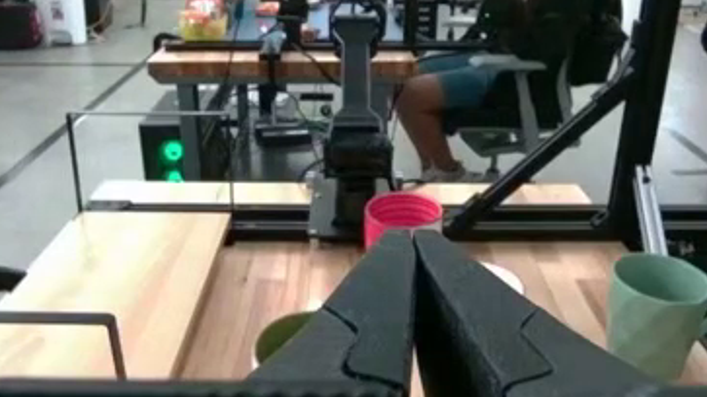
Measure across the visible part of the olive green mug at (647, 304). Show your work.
Physical size ~ 9.0 cm
Endpoints: (612, 278), (694, 341)
Size in the image = sqrt((694 - 612)**2 + (341 - 278)**2) = 103 px
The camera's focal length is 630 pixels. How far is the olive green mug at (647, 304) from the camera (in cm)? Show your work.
Distance = focal length * physical size / size in the image = 630 * 9.0 / 103 = 55.0 cm
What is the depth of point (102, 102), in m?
3.97
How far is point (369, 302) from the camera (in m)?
0.08
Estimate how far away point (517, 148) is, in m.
2.37
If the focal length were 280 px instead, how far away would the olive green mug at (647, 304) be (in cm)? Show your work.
Distance = focal length * physical size / size in the image = 280 * 9.0 / 103 = 24.5 cm
